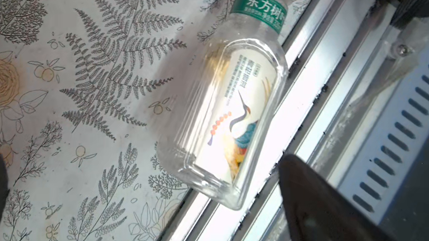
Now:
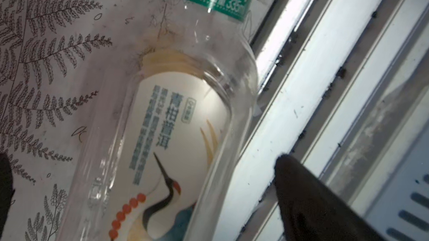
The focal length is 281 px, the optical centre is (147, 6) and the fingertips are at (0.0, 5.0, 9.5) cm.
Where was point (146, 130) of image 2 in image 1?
[234, 77]
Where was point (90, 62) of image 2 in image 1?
[170, 57]
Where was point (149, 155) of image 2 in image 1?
[235, 90]
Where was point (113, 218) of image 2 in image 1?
[213, 123]
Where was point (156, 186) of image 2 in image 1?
[238, 108]
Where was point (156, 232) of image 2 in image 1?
[236, 134]
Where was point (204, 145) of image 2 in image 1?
[264, 90]
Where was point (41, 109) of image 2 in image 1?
[130, 85]
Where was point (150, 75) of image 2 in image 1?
[237, 49]
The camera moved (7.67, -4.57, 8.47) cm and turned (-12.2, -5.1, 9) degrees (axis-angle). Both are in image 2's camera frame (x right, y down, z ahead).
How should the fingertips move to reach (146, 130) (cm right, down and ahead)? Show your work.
In image 1: (234, 77)
Lens distortion: small
Without the rotation = (234, 77) rotated by (12.2, 5.1, -9) degrees = (265, 1)
Disparity in y = 1 - 130 = -129 px
Pixels from centre = 1 - 6 = -5 px
Depth = (focal length * move down - pixels from centre * move ahead) / disparity = (281 * (-4.57) - (-5) * 8.47) / (-129) = (-1284.17 - (-42.35)) / (-129) = -1241.82 / (-129) = 9.6 cm
Right of the camera: about 0.0 cm
Down from the camera: about 4.0 cm
From the fingertips = (right, down, depth) - fingertips = (0.0, 4.0, 9.6) - (0.0, 5.0, 9.5) = (0.0, -1.0, 0.1) cm
Is that point where the fingertips would close? maybe
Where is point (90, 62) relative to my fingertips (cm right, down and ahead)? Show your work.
In image 1: (170, 57)
Lens distortion: small
Without the rotation = (170, 57) rotated by (12.2, 5.1, -9) degrees = (198, -9)
Disparity in x = 198 - 90 = 108 px
Pixels from centre = 198 - 147 = 51 px
Depth = (focal length * move right - pixels from centre * move ahead) / disparity = (281 * 7.67 - 51 * 8.47) / 108 = (2155.27 - 431.97) / 108 = 1723.3 / 108 = 16.0 cm
Right of the camera: about -3.2 cm
Down from the camera: about 3.0 cm
From the fingertips = (right, down, depth) - fingertips = (-3.2, 3.0, 16.0) - (0.0, 5.0, 9.5) = (-3.2, -2.0, 6.5) cm
Is that point where the fingertips would close? no
